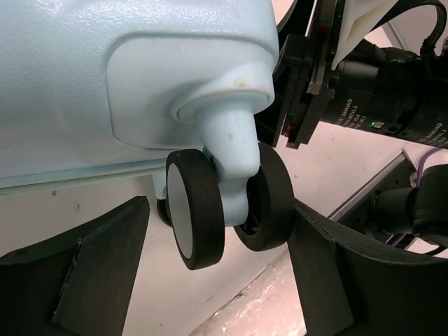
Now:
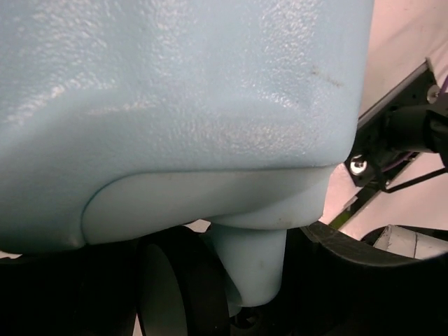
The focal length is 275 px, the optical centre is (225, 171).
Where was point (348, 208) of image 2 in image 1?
hidden
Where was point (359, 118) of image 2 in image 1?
[349, 200]
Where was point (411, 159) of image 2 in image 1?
[411, 241]
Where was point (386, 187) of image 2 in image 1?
hidden
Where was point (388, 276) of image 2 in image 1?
on the gripper
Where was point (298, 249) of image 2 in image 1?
on the gripper
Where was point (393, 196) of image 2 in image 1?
hidden
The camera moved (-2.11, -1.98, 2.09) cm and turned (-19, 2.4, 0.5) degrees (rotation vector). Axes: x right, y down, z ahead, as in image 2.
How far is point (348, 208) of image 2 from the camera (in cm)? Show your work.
In image 1: hidden, so can't triangulate
Depth by eye ≈ 40.4 cm
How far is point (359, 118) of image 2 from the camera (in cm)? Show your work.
In image 1: (349, 200)
Lens distortion: small
Corrected for the turn = (349, 200) rotated by (19, -2.4, -0.5) degrees = (338, 107)
Shift in x = 338 - 359 = -21 px
Pixels from centre = 338 - 225 = 113 px
Depth = (focal length · move right - pixels from centre · move ahead) / shift = (275 · (-2.11) - 113 · 2.09) / (-21) = (-580.25 - 236.17) / (-21) = -816.42 / (-21) = 38.9 cm
